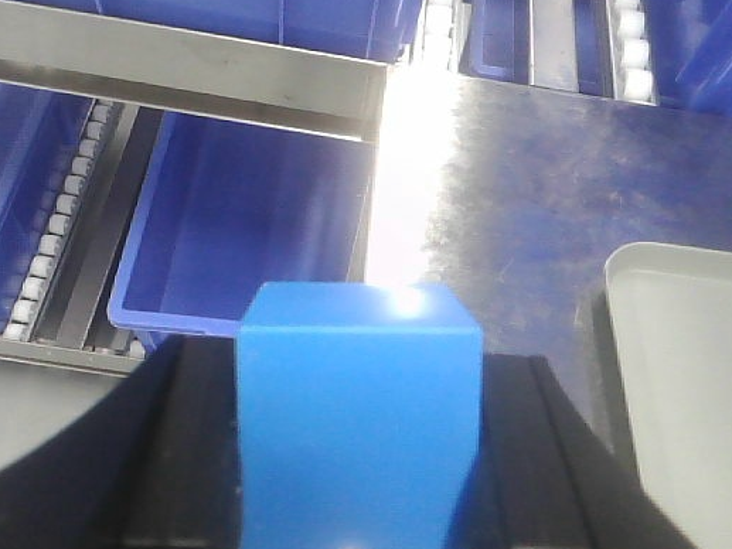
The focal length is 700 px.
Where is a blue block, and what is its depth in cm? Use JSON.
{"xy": [357, 418], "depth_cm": 9.3}
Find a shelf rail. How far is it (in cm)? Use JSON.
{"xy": [146, 62], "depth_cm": 55.4}
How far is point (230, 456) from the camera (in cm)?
9.0
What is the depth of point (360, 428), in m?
0.09
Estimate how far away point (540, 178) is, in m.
0.45
